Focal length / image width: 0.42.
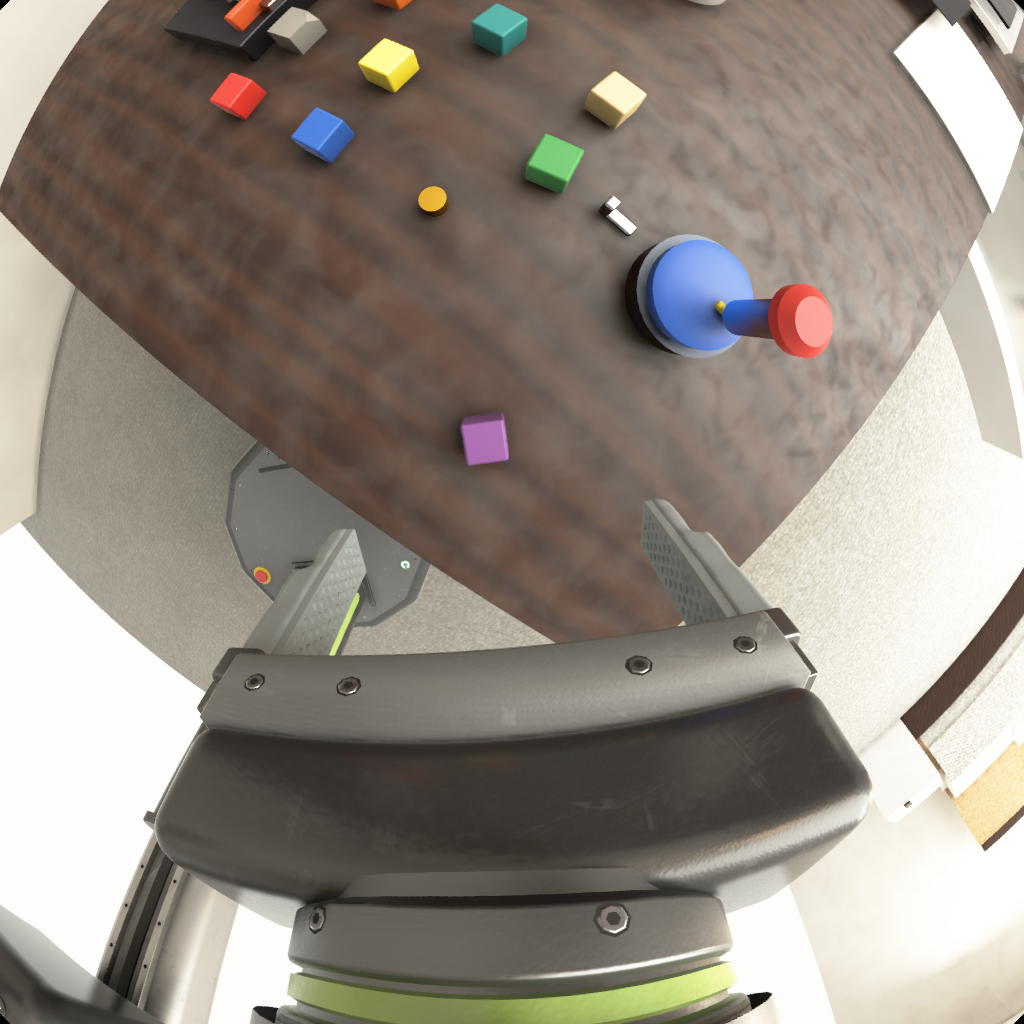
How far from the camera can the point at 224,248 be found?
0.232 meters

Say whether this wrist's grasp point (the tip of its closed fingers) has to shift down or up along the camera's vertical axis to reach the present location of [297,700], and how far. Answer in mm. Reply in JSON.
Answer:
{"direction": "down", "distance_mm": 23}

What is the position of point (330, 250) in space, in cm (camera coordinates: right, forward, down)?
(-12.6, 24.3, -18.1)

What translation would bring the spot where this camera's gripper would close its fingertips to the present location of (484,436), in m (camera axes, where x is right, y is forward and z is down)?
(-0.013, 0.111, -0.058)

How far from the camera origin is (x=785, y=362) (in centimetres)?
28.0

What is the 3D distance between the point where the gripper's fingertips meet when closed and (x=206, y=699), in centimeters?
11.5

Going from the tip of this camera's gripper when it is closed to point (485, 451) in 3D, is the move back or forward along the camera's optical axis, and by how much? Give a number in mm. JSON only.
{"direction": "forward", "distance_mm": 115}

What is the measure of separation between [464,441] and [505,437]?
0.087 ft

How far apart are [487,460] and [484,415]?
3.4cm

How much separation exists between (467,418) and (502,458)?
0.038 meters

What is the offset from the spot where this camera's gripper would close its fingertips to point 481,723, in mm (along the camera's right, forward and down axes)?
(0, -103, 22)

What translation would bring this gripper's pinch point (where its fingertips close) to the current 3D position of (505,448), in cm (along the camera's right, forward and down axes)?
(0.1, 11.5, -5.1)

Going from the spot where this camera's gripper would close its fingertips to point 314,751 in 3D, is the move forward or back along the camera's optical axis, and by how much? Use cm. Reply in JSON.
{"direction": "back", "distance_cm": 10.9}

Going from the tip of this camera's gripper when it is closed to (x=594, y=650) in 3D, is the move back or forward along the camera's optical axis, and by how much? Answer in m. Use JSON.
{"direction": "back", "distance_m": 0.091}

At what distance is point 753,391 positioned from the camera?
0.954 feet

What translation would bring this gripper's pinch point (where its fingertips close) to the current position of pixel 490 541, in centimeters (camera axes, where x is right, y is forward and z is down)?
(-1.2, 17.3, 1.3)

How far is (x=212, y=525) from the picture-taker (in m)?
1.141

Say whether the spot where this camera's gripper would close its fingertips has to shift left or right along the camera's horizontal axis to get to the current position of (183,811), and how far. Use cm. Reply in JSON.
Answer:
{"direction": "left", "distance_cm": 4.4}

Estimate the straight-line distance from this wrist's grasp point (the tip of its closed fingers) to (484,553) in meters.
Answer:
0.180

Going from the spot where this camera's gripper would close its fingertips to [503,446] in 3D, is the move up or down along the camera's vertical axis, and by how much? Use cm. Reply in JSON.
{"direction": "up", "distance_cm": 5.2}
